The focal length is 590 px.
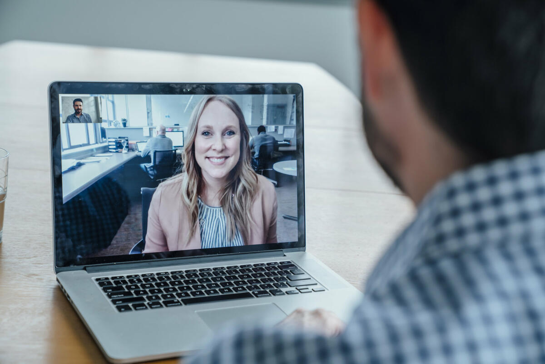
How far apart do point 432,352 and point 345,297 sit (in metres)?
0.51

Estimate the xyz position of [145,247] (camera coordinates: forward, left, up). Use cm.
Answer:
(83, 18, -9)

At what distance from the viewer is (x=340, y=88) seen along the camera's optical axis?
2324 mm

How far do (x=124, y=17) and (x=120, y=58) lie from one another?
0.97 metres

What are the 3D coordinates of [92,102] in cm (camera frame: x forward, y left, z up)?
(83, 25, 11)

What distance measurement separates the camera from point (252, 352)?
12.9 inches

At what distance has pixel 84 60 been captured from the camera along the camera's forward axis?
7.69 ft

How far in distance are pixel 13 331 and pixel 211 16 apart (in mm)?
2876

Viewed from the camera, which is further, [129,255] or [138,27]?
[138,27]

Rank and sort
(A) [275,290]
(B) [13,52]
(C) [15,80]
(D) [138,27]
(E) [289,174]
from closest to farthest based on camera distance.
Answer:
(A) [275,290] < (E) [289,174] < (C) [15,80] < (B) [13,52] < (D) [138,27]

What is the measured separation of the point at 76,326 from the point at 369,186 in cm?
79

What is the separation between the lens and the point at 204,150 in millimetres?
870

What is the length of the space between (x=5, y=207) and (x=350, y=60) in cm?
276

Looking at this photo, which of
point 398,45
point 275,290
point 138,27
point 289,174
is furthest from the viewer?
point 138,27

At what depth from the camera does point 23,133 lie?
1.47 m

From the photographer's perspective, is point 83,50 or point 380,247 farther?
point 83,50

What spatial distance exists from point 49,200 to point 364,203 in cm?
62

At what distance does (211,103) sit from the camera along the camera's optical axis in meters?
0.88

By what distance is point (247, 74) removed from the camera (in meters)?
2.30

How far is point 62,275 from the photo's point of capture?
79 cm

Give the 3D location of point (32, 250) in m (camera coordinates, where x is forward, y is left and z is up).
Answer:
(0.90, 0.36, -0.10)

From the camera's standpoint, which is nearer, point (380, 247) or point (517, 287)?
point (517, 287)

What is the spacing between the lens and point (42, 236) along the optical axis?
943 mm
